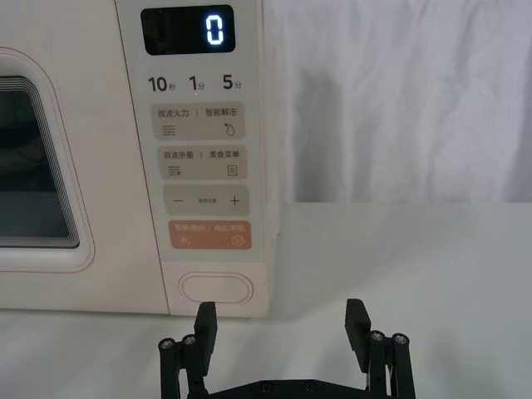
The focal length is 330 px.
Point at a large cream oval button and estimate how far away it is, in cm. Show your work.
Pixel: (200, 287)
Edge pixels: (179, 286), (252, 289)
Apparent size = √((252 − 179)² + (289 − 286)²) = 73 px
Physical size ≈ 5.6 cm
Depth = focal length × physical size / apparent size = 330 × 5.6 / 73 = 25.3 cm
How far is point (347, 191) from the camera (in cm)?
58.0
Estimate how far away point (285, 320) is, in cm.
27.6
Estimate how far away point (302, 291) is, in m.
0.310
